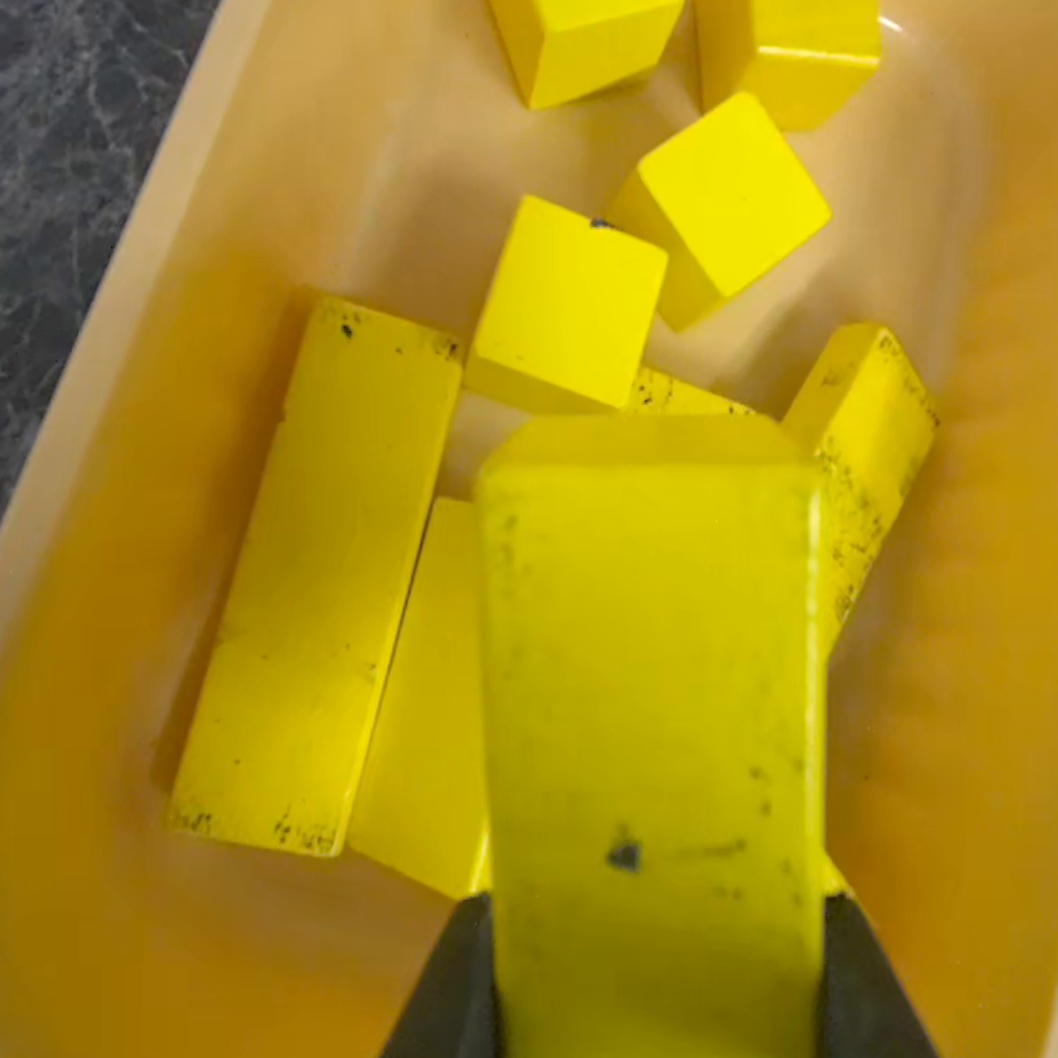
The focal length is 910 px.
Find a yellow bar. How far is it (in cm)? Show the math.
Pixel: (271, 763)
Edges: (239, 559), (404, 602)
Span in the image = √((404 - 239)² + (602 - 559)²) = 171 px
Physical span ≈ 2.9 cm
Distance from the camera = focal length × physical span / span in the image = 910 × 2.9 / 171 = 15.4 cm
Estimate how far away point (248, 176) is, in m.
0.136
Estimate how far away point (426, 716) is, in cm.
16.1
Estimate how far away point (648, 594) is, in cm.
7.2
